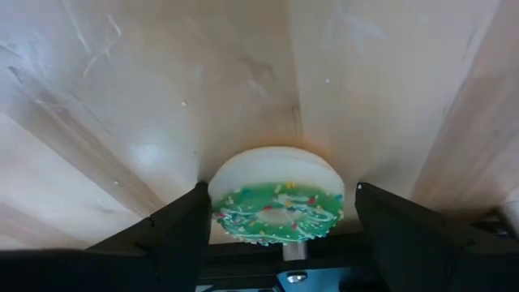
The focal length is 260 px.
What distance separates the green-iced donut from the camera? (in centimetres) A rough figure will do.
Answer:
9
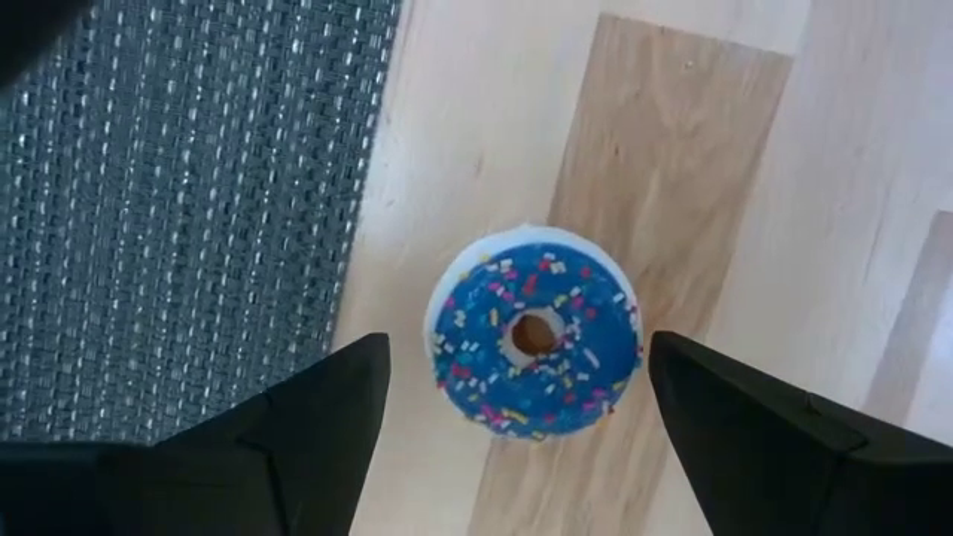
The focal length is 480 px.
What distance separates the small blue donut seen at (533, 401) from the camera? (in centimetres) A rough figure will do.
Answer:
11
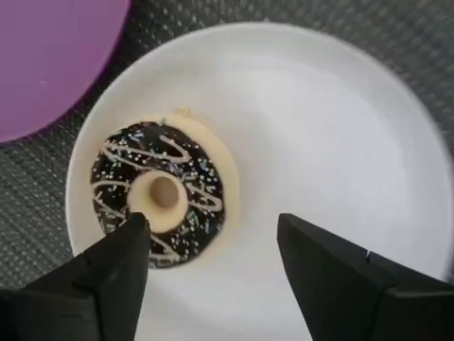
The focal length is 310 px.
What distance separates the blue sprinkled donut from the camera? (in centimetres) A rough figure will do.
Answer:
15
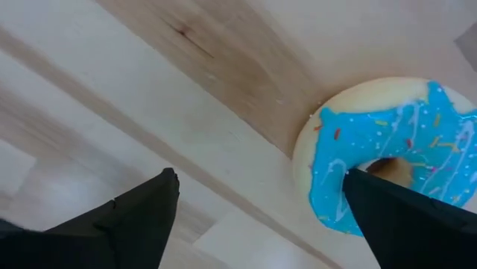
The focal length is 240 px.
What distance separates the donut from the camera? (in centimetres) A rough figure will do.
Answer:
9
